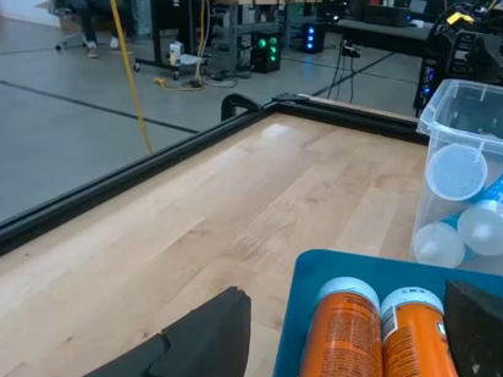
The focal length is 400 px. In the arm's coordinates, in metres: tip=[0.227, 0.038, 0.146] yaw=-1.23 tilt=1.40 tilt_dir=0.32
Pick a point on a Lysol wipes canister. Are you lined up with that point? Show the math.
Lysol wipes canister: pixel (490, 221)
Spot straight below the gripper: below the image
Error right in the image ≈ 0.152 m
Error up in the image ≈ 0.201 m
Image right, in the arm's axes = (cos(yaw), sin(yaw)) = (cos(-1.23), sin(-1.23)) = (0.334, -0.942)
Image up, in the arm's axes = (-sin(yaw), cos(yaw)) = (0.942, 0.334)
Move = error right * image right + error up * image up = 0.152 * (0.334, -0.942) + 0.201 * (0.942, 0.334) = (0.240, -0.076) m
Target = tip + move = (0.227, 0.038) + (0.240, -0.076) = (0.467, -0.038) m
Distance to move = sqrt(0.240^2 + (-0.076)^2) = 0.252 m
Lined up (within 0.02 m)? 0.252 >= 0.02, so no
